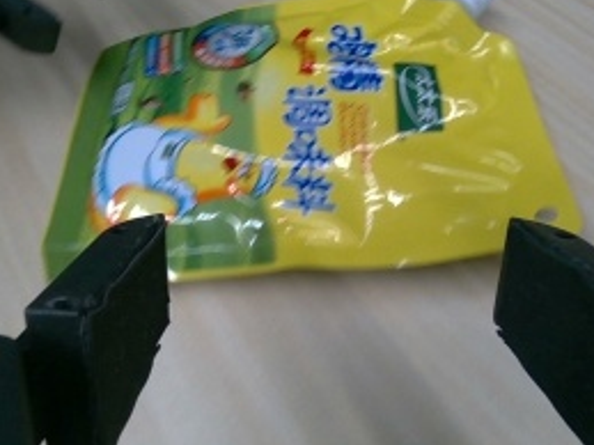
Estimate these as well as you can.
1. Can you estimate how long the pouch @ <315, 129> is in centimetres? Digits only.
20.5
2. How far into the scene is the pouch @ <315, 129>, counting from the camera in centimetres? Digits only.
20.4
